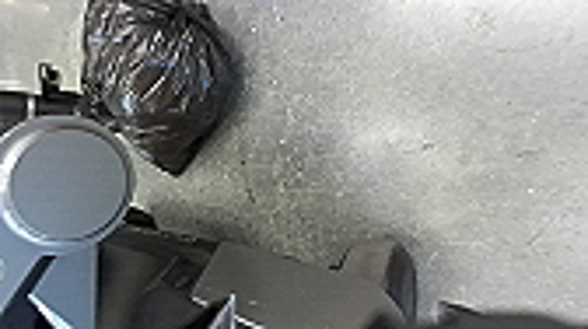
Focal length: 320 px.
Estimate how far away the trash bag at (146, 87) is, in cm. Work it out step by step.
Real span ≈ 23.1 cm
Opposite edges: (82, 87), (229, 87)
Span in pixels = 229 - 82 = 147 px
Distance = focal length × real span / span in pixels = 320 × 23.1 / 147 = 50.3 cm
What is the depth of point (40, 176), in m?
0.27
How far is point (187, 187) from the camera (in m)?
0.68
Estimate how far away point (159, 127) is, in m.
0.53
